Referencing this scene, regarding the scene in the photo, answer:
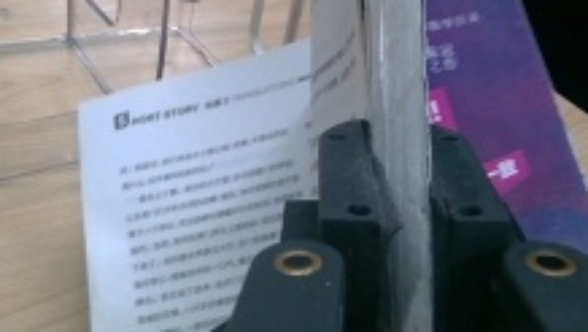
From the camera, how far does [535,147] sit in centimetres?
20.8

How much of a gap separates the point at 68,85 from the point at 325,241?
12.35 inches

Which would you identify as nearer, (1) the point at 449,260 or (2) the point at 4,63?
(1) the point at 449,260

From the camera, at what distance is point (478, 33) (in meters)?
0.222

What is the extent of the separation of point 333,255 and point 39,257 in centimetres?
22.0

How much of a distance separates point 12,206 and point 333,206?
23.7cm

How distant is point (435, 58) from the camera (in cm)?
21.9

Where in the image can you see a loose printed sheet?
(200, 206)

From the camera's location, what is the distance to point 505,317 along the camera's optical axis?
0.069 metres

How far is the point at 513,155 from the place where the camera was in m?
0.208

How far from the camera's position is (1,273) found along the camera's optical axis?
250mm

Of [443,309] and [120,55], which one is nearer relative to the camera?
[443,309]

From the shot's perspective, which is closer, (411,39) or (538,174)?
(411,39)

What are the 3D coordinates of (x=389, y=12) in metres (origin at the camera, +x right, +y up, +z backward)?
(0.015, 0.023, -0.087)

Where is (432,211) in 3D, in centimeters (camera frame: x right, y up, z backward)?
(2.0, -0.6, -8.3)

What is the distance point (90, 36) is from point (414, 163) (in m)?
0.360

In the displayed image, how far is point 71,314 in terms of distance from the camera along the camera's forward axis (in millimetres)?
244

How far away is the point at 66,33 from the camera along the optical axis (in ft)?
1.299
